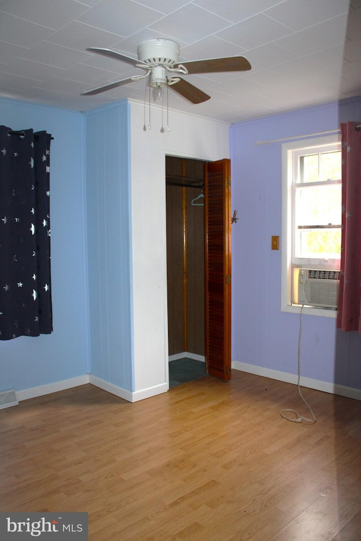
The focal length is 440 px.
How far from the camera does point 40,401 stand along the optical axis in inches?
145

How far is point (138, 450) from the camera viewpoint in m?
2.86

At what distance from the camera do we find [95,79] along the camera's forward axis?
3.03 m

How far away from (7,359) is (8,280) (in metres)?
0.67

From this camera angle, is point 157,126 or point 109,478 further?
point 157,126

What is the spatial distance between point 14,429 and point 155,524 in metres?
1.50

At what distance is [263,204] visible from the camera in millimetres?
4215

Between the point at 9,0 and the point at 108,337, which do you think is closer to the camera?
the point at 9,0

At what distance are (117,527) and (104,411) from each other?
142cm

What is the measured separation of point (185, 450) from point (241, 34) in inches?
98.6

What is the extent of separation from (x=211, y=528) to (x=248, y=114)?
334 centimetres

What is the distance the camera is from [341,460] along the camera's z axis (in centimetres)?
270

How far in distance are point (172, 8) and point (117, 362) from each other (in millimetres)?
2718

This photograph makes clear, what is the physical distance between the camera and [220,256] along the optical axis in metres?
4.10

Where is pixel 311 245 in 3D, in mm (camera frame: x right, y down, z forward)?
(1193, -223, 3988)

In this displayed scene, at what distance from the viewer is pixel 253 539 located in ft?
6.61

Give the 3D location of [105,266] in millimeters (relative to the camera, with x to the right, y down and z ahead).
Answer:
(-655, -37, 3840)

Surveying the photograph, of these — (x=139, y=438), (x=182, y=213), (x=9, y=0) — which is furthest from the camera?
(x=182, y=213)

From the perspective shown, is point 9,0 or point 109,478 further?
point 109,478

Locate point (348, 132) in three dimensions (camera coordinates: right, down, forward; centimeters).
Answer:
(128, -105, 335)

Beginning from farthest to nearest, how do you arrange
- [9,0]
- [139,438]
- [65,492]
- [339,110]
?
[339,110]
[139,438]
[65,492]
[9,0]

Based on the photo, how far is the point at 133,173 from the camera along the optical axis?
3539mm

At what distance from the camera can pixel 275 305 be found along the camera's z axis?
13.7 ft
